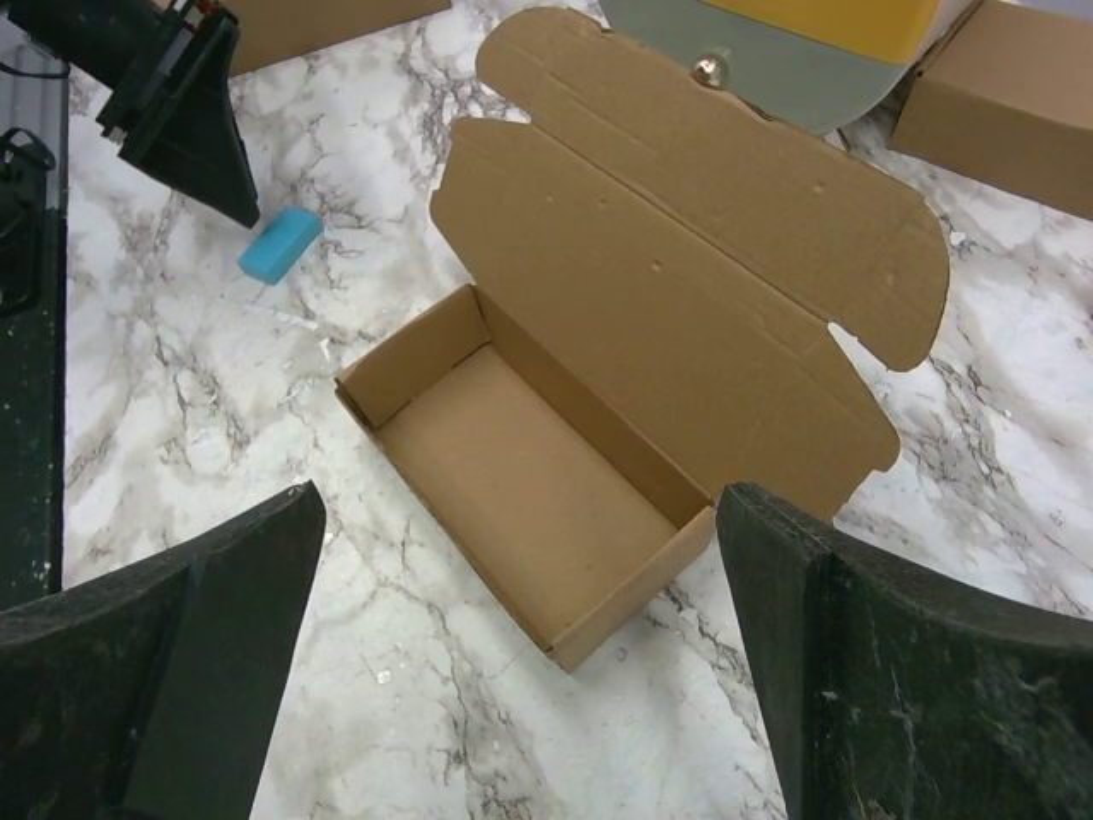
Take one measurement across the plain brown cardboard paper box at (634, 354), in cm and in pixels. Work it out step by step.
Actual size ≈ 23.8 cm
Edge pixels: (503, 602), (760, 118)
Size in pixels = √((760 − 503)² + (602 − 118)²) = 548 px
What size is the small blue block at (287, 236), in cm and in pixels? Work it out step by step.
Actual size ≈ 6.2 cm
Edge pixels: (253, 276), (309, 212)
Size in pixels = √((309 − 253)² + (276 − 212)²) = 85 px
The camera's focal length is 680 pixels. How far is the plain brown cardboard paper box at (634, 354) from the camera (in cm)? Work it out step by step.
Depth = focal length × actual size / size in pixels = 680 × 23.8 / 548 = 29.5 cm
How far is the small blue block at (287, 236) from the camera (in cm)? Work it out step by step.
Depth = focal length × actual size / size in pixels = 680 × 6.2 / 85 = 49.6 cm
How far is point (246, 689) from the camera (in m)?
0.110
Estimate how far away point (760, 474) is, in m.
0.266
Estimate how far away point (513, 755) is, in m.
0.297
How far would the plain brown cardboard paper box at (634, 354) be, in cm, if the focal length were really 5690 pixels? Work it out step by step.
Depth = focal length × actual size / size in pixels = 5690 × 23.8 / 548 = 247.1 cm
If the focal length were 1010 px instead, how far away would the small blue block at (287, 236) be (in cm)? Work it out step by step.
Depth = focal length × actual size / size in pixels = 1010 × 6.2 / 85 = 73.7 cm
